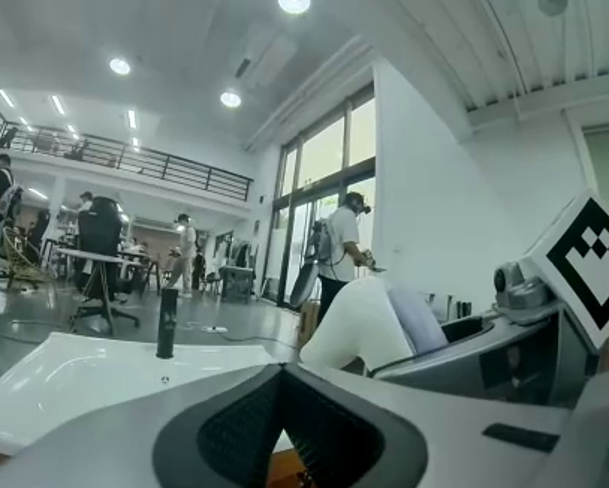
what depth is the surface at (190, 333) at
It's roughly 192.1 centimetres from the lens.

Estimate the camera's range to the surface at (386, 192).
277.2 centimetres from the camera.

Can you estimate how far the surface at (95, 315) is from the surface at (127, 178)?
About 453.3 centimetres apart.

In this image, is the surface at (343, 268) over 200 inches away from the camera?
No

